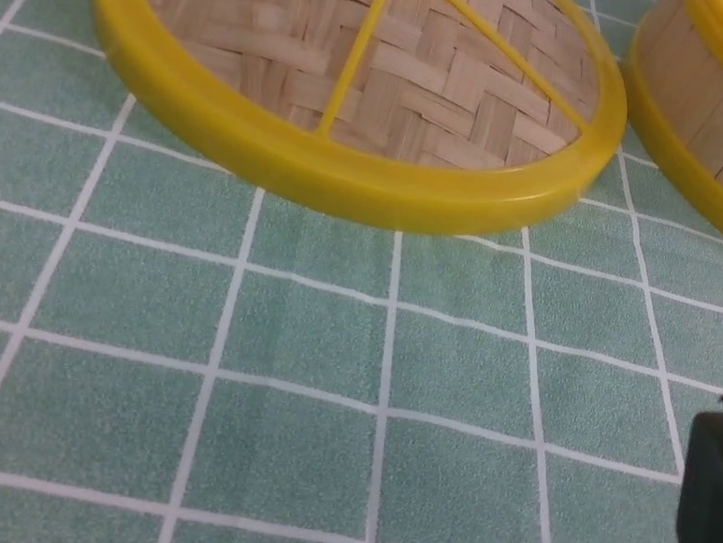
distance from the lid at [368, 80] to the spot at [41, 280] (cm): 12.4
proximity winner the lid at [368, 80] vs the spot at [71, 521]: spot at [71, 521]
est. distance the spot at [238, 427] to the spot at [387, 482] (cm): 4.0
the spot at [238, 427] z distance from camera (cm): 21.5
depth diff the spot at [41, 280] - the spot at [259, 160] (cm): -4.0
